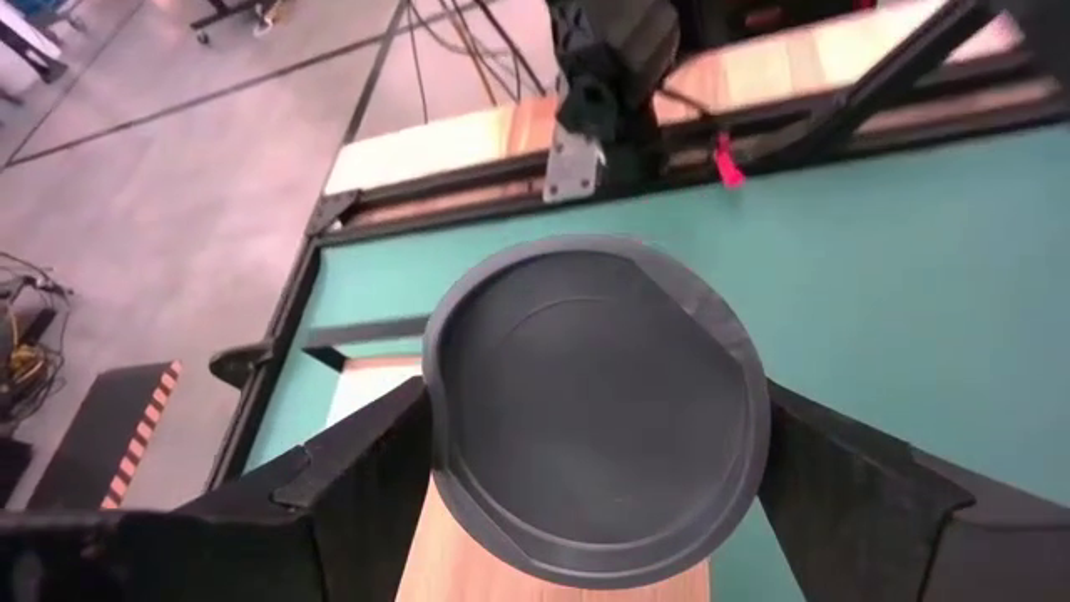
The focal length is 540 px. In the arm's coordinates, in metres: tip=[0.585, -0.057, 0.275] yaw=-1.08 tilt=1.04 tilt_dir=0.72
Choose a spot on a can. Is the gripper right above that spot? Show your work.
Can: pixel (594, 410)
Spot straight below the gripper: (589, 400)
Offset right in the image ≈ 0.002 m
Offset up in the image ≈ -0.005 m
Image right, in the arm's axes = (cos(yaw), sin(yaw)) = (cos(-1.08), sin(-1.08)) = (0.471, -0.882)
Image up, in the arm's axes = (-sin(yaw), cos(yaw)) = (0.882, 0.471)
Move = offset right · image right + offset up · image up = 0.002 · (0.471, -0.882) + (-0.005) · (0.882, 0.471) = (-0.003, -0.004) m
Target = tip + move = (0.585, -0.057) + (-0.003, -0.004) = (0.582, -0.061) m
Length of the move = √((-0.003)² + (-0.004)²) = 0.005 m
Lined up (within 0.02 m)? 0.005 < 0.02, so yes
